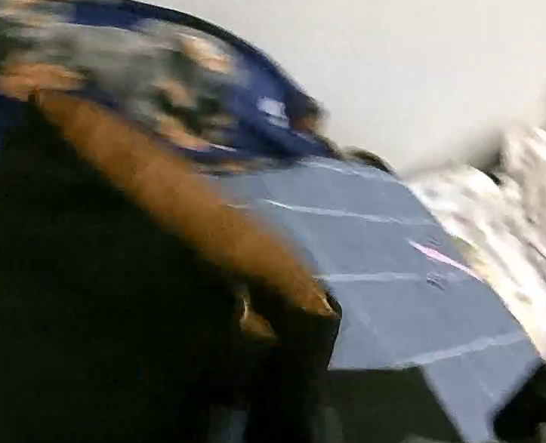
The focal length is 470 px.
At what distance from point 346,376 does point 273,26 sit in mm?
528

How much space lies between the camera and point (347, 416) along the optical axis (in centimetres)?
35.4

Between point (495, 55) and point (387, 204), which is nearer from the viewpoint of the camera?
point (387, 204)

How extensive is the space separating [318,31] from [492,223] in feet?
2.072

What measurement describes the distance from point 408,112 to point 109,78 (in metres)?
0.697

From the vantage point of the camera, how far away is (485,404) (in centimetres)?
46.0

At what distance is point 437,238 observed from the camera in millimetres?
738

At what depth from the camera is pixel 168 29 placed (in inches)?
20.82

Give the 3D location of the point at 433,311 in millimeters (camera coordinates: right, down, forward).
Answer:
(208, 111, 564)

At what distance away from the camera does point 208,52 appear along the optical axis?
54.3cm

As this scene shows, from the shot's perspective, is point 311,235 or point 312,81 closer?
point 311,235

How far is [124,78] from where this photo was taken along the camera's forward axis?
0.446 meters

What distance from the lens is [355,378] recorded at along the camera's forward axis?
15.52 inches

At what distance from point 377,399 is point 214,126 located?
13.76 inches

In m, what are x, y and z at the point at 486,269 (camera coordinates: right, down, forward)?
(0.442, 0.086, 0.886)

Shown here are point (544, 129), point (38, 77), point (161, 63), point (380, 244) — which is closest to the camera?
point (38, 77)

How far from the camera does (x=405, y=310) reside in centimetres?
53.4

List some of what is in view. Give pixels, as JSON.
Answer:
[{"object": "black pants", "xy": [89, 332]}]
